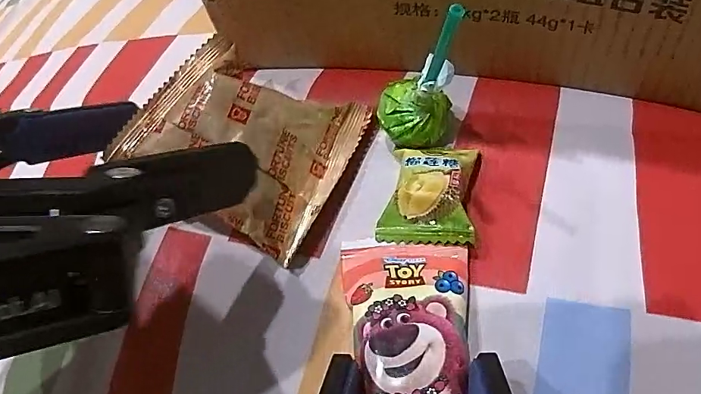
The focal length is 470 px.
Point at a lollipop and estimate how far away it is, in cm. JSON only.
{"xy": [413, 107], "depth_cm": 15.3}
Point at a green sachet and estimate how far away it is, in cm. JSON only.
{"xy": [426, 210], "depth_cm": 14.2}
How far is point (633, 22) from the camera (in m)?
0.14
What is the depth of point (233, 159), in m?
0.12
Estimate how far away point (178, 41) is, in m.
0.22
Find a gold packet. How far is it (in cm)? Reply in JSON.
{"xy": [303, 145], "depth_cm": 15.5}
